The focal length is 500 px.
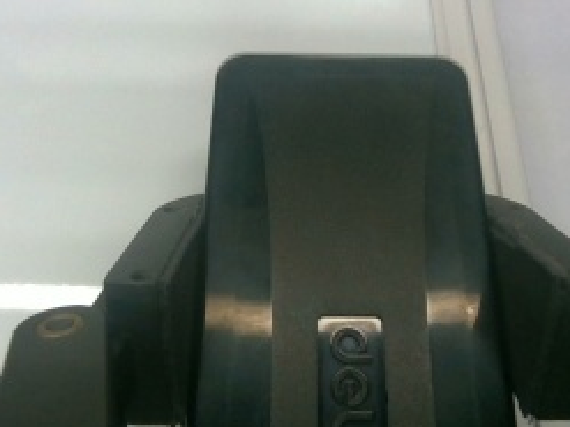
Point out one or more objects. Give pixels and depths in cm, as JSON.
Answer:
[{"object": "black whiteboard eraser", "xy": [338, 248], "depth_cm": 7.8}]

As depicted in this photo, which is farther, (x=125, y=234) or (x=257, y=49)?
(x=257, y=49)

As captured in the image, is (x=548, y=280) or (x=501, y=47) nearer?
(x=548, y=280)

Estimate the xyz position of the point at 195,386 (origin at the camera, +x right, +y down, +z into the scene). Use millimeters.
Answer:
(-13, 25, 73)

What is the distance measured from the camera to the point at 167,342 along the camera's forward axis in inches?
2.72

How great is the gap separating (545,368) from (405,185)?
1.36 inches

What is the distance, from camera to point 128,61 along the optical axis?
0.14 meters

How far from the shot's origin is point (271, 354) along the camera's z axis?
2.84 inches

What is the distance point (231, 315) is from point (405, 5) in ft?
0.38

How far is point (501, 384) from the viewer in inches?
2.80

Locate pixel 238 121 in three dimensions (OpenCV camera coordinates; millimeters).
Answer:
(-8, -16, 88)

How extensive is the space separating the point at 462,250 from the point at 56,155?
105 millimetres

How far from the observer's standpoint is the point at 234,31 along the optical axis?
0.486 ft

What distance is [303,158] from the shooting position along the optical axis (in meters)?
0.09

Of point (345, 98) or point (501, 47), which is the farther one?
point (501, 47)

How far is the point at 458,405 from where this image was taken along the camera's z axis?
69 millimetres

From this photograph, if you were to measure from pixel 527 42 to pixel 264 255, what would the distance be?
0.415ft

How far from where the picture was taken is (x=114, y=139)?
0.442ft
